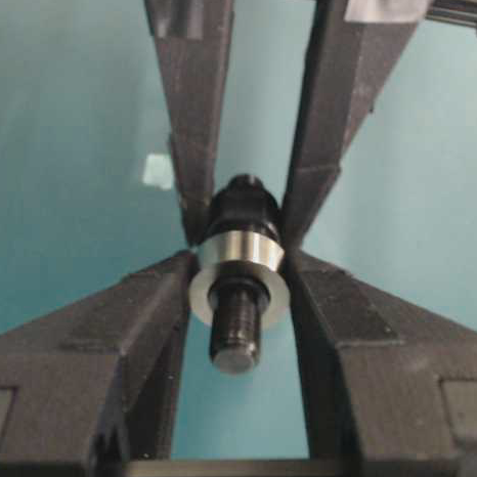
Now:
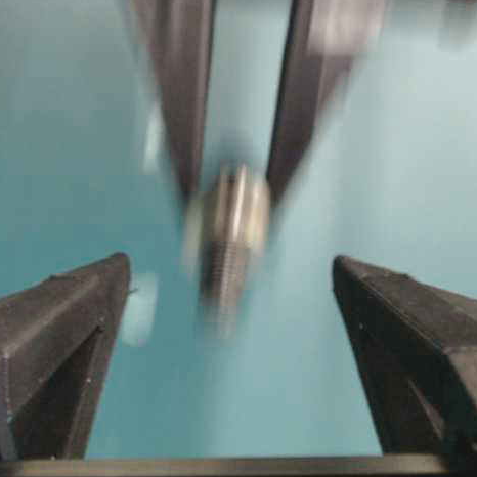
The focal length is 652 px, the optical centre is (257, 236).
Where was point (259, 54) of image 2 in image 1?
[256, 106]
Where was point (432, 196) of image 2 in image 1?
[447, 265]
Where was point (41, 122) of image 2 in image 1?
[9, 171]
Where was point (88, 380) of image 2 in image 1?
on the gripper
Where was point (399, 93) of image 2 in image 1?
[408, 153]
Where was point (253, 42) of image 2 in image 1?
[250, 93]
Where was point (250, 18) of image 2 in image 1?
[246, 68]
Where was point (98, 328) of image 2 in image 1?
on the gripper
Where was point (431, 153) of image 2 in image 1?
[444, 217]
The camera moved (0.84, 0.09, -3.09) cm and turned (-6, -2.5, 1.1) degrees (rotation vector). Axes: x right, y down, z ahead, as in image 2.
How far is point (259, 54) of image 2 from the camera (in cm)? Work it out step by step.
Match in image 1: (256, 106)
Lens distortion: small
With the camera's turn undone = (256, 106) rotated by (6, 2.5, -1.1) degrees = (282, 33)
Disparity in x = 282 - 259 = 23 px
Pixels from centre = 282 - 257 = 25 px
Depth = (focal length * move right - pixels from centre * move ahead) / disparity = (652 * 0.84 - 25 * (-3.09)) / 23 = (547.68 - (-77.25)) / 23 = 624.93 / 23 = 27.2 cm
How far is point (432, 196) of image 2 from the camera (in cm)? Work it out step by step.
Match in image 1: (447, 265)
Lens distortion: small
With the camera's turn undone = (447, 265) rotated by (6, 2.5, -1.1) degrees = (478, 193)
Disparity in x = 478 - 432 = 46 px
Pixels from centre = 478 - 257 = 221 px
Depth = (focal length * move right - pixels from centre * move ahead) / disparity = (652 * 0.84 - 221 * (-3.09)) / 46 = (547.68 - (-682.89)) / 46 = 1230.57 / 46 = 26.8 cm
